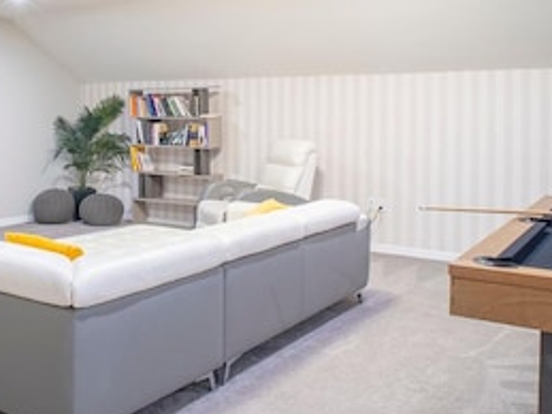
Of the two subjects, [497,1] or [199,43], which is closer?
[497,1]

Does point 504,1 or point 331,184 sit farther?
point 331,184

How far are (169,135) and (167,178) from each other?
0.55 metres

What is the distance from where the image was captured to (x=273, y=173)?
21.9ft

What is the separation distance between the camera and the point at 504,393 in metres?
3.45

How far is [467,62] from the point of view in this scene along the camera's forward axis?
5950mm

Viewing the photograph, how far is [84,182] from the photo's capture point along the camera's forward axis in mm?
7872

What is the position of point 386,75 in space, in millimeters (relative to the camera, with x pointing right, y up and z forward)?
(976, 1214, 6420)

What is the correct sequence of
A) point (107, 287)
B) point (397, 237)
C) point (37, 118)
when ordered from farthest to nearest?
point (37, 118) > point (397, 237) > point (107, 287)

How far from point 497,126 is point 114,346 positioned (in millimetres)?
4386

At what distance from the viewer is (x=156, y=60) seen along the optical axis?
23.6ft

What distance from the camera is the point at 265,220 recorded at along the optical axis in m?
3.60

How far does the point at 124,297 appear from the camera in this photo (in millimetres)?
2600

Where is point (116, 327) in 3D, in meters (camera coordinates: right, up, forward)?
(-0.61, -0.45, 2.55)

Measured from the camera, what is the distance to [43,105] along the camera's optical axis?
305 inches

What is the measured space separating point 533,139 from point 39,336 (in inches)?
182

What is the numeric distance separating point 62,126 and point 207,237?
17.4 feet

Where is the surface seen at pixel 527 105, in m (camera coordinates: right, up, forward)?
(1.96, 0.84, 5.90)

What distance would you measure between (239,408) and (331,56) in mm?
4042

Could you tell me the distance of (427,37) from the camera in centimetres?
575

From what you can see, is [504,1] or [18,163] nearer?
[504,1]

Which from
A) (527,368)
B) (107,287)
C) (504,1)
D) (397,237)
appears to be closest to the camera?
(107,287)

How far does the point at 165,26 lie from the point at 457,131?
284 cm
